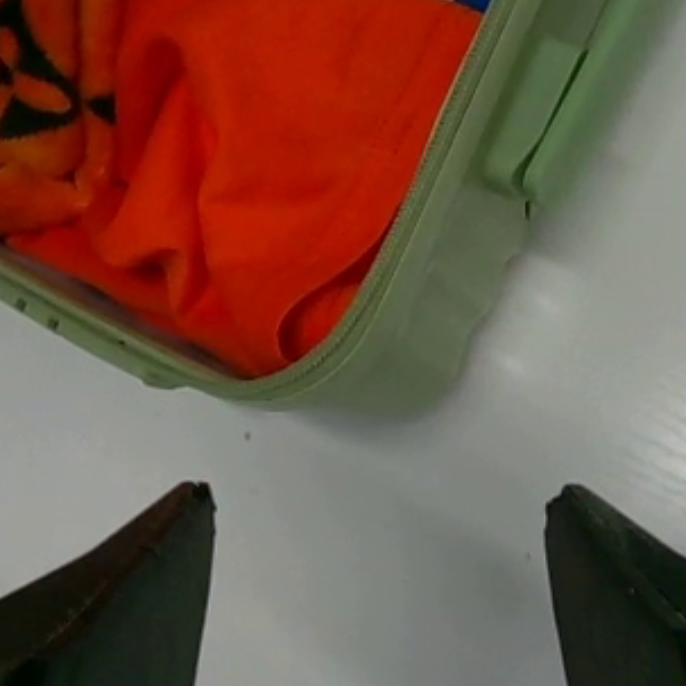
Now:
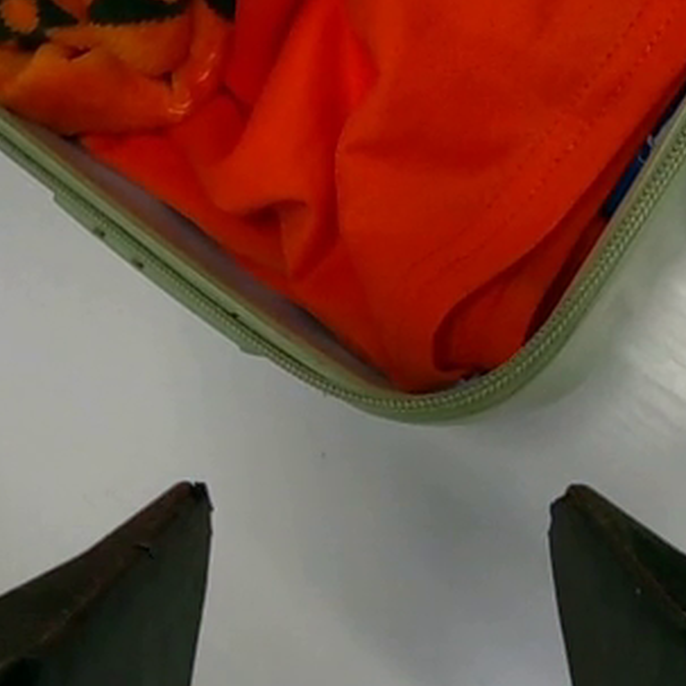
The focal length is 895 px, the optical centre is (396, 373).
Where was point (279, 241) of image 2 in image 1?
[165, 289]
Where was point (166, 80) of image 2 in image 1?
[69, 179]
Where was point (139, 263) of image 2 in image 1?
[54, 324]
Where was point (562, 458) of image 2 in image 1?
[454, 456]
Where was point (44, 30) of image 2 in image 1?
out of view
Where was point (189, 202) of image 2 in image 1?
[93, 272]
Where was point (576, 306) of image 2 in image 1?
[378, 282]
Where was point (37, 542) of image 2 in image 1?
hidden
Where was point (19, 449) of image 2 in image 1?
out of view
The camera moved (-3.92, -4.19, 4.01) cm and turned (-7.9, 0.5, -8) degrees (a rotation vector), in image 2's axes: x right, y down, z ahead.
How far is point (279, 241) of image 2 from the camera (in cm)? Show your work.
Match in image 1: (165, 289)
Lens distortion: small
With the camera's turn undone = (165, 289) rotated by (7.9, -0.5, 8) degrees = (174, 129)
Shift in y = 129 − 241 = -112 px
Pixels from centre = 129 − 373 = -244 px
Depth = (focal length × move down − pixels from centre × move ahead) / shift = (895 × (-4.19) − (-244) × 4.01) / (-112) = (-3750.05 − (-978.44)) / (-112) = -2771.61 / (-112) = 24.7 cm
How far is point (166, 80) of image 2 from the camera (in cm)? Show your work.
Match in image 1: (69, 179)
Lens distortion: small
With the camera's turn undone = (69, 179) rotated by (7.9, -0.5, 8) degrees = (86, -3)
Shift in y = -3 − 80 = -83 px
Pixels from centre = -3 − 373 = -376 px
Depth = (focal length × move down − pixels from centre × move ahead) / shift = (895 × (-4.19) − (-376) × 4.01) / (-83) = (-3750.05 − (-1507.76)) / (-83) = -2242.29 / (-83) = 27.0 cm
